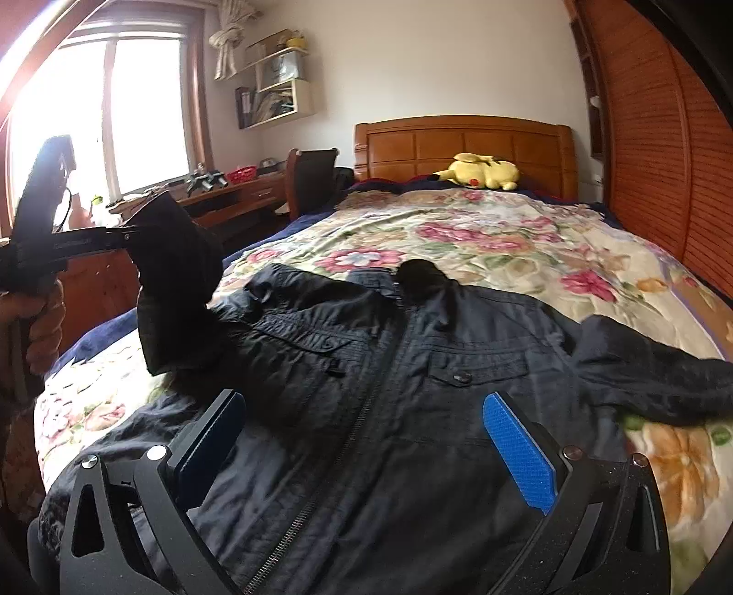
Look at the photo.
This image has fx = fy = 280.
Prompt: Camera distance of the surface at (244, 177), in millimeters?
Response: 1611

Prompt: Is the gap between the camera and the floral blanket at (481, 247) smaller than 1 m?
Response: Yes

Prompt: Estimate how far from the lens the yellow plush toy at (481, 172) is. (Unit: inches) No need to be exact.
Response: 52

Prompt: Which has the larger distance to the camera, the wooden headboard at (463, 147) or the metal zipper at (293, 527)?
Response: wooden headboard

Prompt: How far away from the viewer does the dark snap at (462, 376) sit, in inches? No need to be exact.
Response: 11

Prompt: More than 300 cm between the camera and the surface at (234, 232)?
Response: No

